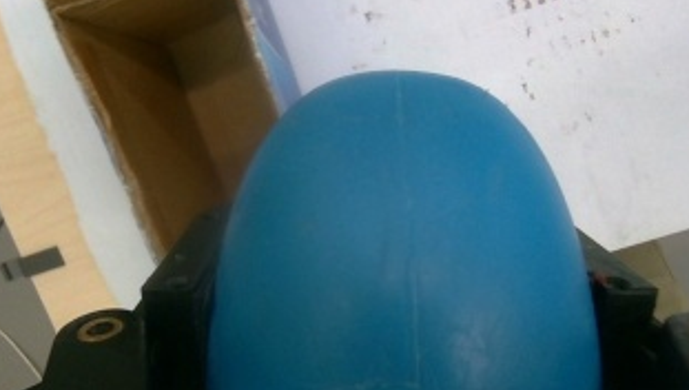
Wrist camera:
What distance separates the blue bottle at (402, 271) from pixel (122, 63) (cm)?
Estimated: 29.4 centimeters.
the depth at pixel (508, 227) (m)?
Roughly 0.072 meters.
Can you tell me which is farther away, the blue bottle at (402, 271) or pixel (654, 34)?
Pixel (654, 34) is further away.
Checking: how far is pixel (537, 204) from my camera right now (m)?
Its depth is about 0.078 meters.
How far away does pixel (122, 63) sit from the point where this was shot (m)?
Roughly 0.301 meters.
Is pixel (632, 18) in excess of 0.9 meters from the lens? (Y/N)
N
